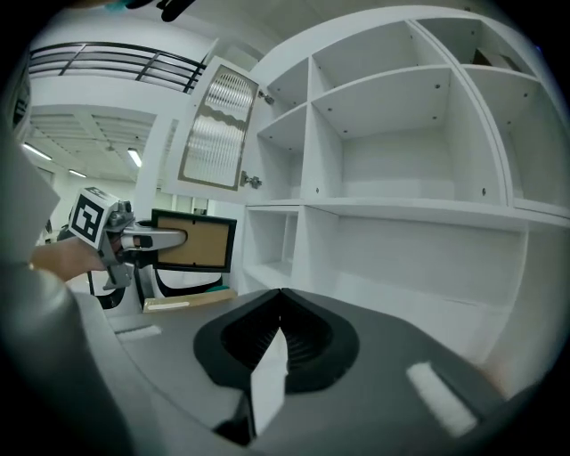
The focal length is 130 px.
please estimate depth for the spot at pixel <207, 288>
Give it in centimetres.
The depth is 95.9 centimetres.
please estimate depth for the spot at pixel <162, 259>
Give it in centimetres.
The depth is 19.2 centimetres.
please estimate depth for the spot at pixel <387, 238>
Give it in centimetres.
The depth is 37.4 centimetres.
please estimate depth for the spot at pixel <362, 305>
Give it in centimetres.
The depth is 41.1 centimetres.
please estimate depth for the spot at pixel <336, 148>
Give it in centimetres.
The depth is 43.8 centimetres.
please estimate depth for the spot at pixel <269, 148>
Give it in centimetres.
The depth is 57.5 centimetres.
